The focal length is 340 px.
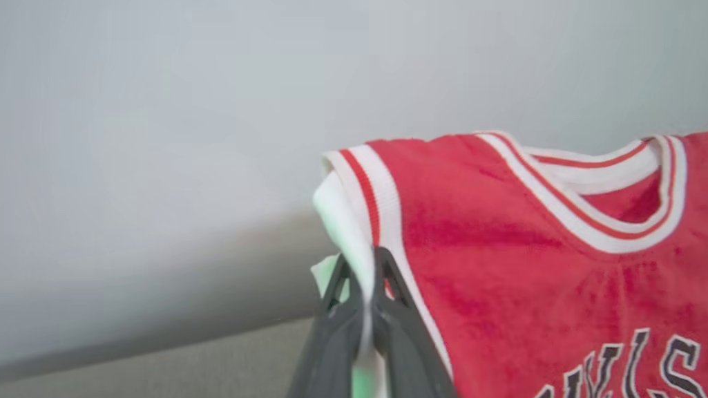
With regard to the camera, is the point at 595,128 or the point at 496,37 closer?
the point at 496,37

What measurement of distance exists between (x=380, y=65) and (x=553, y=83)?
155mm

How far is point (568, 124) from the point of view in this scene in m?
0.320

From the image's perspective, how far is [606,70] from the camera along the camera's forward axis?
0.280 m

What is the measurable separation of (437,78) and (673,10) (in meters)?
0.203

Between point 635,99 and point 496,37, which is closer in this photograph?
point 496,37

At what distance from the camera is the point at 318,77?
0.776 feet

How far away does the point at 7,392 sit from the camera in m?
0.201

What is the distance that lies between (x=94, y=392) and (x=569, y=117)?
16.86 inches

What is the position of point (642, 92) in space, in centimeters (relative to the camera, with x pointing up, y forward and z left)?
(10.3, 31.2, -27.7)

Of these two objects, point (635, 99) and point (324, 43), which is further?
point (635, 99)

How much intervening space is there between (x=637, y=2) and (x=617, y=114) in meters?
0.116

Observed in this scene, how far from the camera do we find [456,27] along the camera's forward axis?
23.5 centimetres

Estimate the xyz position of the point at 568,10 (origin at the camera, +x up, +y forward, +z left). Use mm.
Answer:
(139, 242, -157)

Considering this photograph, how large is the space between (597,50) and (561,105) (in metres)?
0.050

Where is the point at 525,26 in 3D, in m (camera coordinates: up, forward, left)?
(0.126, 0.244, -0.126)

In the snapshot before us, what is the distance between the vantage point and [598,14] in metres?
0.245

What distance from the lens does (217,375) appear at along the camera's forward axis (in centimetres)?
22.6

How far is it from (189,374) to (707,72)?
1.734 ft

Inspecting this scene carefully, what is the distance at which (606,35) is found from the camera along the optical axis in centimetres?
25.7

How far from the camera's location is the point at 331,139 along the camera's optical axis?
0.272m
